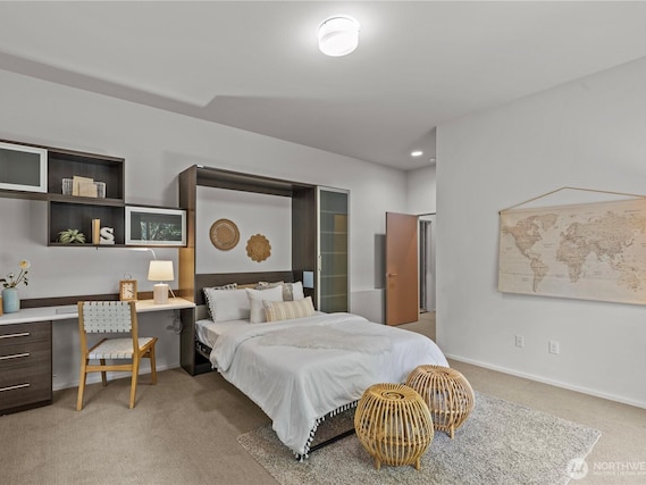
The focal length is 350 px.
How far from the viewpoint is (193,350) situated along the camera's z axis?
367cm

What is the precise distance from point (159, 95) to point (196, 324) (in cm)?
247

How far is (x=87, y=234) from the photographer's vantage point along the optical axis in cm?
340

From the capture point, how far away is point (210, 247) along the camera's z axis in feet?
13.9

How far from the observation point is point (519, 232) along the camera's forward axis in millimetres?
3796

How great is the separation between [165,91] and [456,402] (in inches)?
151

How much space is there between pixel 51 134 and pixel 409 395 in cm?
391

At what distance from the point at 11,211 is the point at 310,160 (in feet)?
12.0

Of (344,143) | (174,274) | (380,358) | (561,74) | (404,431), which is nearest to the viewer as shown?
(404,431)

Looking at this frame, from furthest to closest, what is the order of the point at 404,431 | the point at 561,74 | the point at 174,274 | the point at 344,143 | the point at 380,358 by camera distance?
the point at 344,143 > the point at 174,274 > the point at 561,74 > the point at 380,358 > the point at 404,431

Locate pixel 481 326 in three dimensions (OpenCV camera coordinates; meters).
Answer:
(1.84, 0.98, 4.12)

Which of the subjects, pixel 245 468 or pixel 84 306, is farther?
pixel 84 306

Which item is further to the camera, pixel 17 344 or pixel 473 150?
pixel 473 150

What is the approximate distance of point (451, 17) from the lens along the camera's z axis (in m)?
2.44

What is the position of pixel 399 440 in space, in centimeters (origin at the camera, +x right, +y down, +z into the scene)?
(45, 118, 209)

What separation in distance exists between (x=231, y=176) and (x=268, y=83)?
118cm

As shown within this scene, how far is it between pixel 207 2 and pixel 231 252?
2.82 meters

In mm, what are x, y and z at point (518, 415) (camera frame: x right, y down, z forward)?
(1577, 1399, 2878)

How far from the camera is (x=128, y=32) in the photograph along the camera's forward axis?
2.52 meters

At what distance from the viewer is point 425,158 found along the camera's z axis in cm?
593

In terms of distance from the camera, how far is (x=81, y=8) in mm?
2256

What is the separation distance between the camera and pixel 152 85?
3.35m
